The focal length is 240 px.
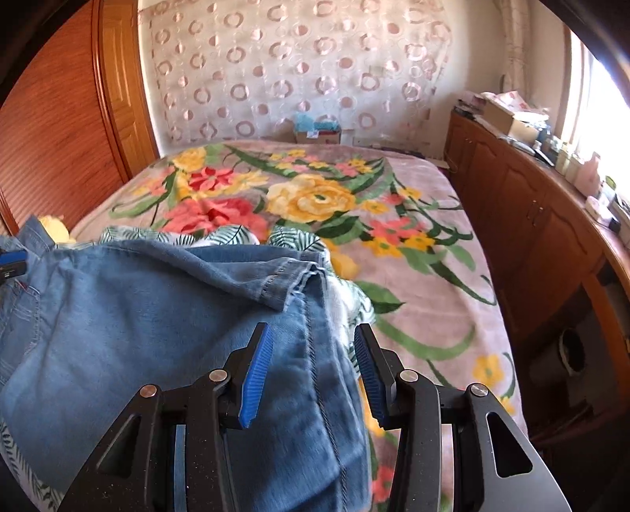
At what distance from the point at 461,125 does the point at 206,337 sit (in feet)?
6.051

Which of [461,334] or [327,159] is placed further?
[327,159]

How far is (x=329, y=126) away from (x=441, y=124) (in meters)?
0.838

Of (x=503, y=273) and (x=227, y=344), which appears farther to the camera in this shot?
(x=503, y=273)

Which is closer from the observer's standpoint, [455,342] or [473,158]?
[455,342]

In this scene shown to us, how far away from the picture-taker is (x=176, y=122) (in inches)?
59.24

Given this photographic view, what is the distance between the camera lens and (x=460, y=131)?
48.91 inches

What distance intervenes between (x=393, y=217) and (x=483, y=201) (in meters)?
0.866

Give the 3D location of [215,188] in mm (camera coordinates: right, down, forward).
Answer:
(-368, -323, 854)

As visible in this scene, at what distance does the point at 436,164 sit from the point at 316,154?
1044 millimetres

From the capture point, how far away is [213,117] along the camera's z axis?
4.945 ft

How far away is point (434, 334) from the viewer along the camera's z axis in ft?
1.431

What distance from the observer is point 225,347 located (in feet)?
0.479

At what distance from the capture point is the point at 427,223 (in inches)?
26.82

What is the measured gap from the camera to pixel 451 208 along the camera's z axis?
2.433ft

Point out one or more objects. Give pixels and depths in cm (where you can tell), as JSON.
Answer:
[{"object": "wooden wardrobe", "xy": [59, 130]}, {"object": "leg hems", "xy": [288, 276], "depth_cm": 17.4}, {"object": "pants", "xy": [138, 323], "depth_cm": 15.5}, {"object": "wooden cabinet", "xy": [532, 221]}, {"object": "floral blanket", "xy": [315, 197], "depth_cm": 77.9}]

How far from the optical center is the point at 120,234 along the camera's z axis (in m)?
0.553

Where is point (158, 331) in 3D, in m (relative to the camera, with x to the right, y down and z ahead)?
(-0.115, 0.044, 0.154)
